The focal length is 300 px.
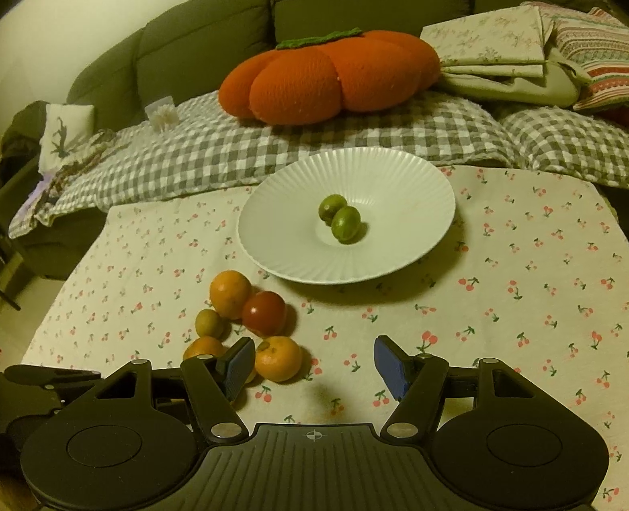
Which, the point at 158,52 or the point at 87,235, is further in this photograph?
the point at 158,52

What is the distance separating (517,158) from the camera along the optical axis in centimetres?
30.6

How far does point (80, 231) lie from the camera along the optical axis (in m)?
0.61

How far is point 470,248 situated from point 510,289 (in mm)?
58

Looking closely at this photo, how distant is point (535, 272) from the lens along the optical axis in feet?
0.71

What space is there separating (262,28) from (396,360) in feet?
3.21

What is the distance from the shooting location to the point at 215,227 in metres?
0.36

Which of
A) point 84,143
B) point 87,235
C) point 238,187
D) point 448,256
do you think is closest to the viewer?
point 448,256

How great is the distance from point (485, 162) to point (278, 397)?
335 millimetres

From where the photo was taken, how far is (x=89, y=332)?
0.947 feet

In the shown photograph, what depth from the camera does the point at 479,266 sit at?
0.24 metres

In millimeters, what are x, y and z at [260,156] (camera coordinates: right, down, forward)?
(-76, -139, 401)

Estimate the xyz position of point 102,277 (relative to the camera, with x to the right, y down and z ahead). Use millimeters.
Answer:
(-312, 29, 360)

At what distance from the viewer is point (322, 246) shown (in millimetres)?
291

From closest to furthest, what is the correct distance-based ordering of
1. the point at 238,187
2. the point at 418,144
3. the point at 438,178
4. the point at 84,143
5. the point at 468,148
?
the point at 438,178
the point at 468,148
the point at 418,144
the point at 238,187
the point at 84,143

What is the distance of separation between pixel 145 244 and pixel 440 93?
0.54m

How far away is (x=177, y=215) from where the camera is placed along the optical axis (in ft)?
1.38

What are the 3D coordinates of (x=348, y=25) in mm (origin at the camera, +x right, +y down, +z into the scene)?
(91, -639, 646)

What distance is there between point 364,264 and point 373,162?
0.16m

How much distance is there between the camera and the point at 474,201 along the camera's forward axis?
0.973 ft

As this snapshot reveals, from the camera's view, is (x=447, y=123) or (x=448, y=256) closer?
(x=448, y=256)

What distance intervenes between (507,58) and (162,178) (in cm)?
61.9

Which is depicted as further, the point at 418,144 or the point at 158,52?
the point at 158,52
